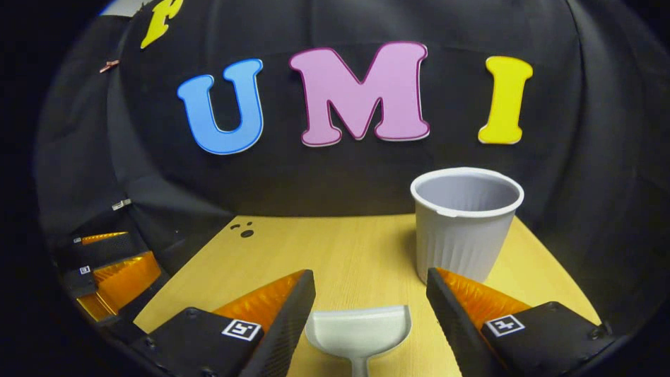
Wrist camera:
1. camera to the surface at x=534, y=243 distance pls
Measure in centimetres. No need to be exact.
44 centimetres
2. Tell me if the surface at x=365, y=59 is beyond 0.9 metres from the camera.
no
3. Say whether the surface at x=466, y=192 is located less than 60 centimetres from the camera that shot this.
yes
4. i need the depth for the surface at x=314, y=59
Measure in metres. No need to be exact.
0.46 metres
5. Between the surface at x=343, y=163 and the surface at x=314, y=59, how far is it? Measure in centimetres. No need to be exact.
32 centimetres
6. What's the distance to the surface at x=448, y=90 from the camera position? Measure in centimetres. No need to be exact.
46 centimetres
